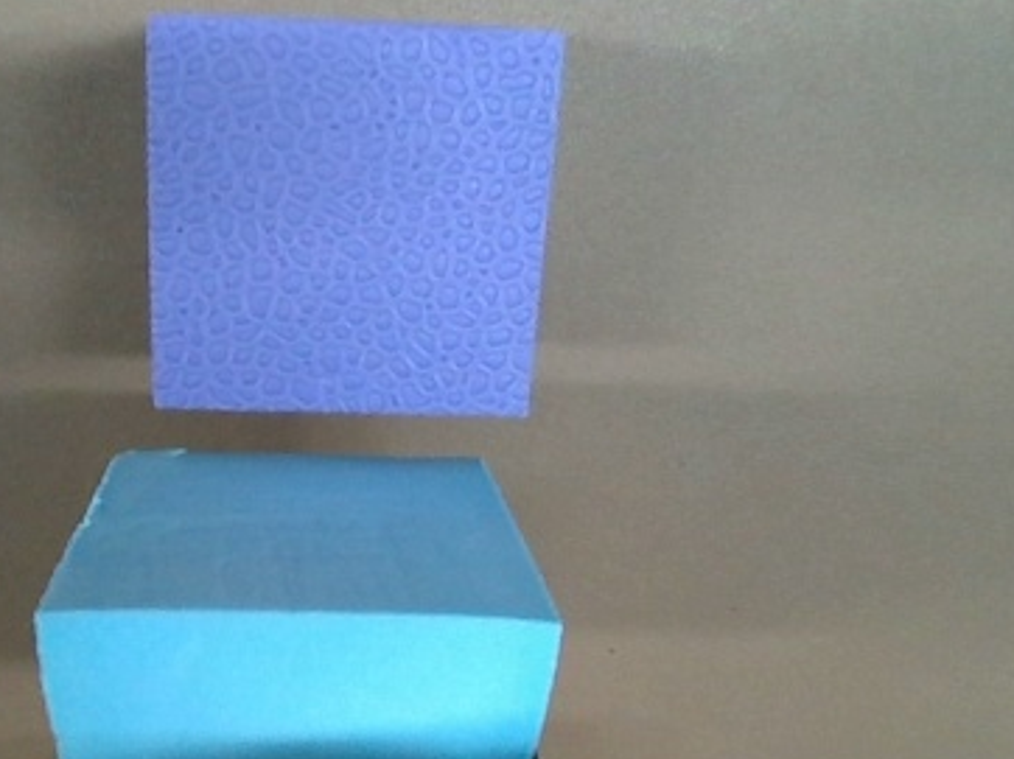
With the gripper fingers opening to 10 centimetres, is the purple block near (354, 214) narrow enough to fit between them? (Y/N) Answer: Y
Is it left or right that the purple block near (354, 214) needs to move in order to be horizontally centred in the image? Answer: Right
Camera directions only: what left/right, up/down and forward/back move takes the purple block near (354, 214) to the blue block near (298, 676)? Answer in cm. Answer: 0.6 centimetres to the left / 5.9 centimetres down / 3.0 centimetres back
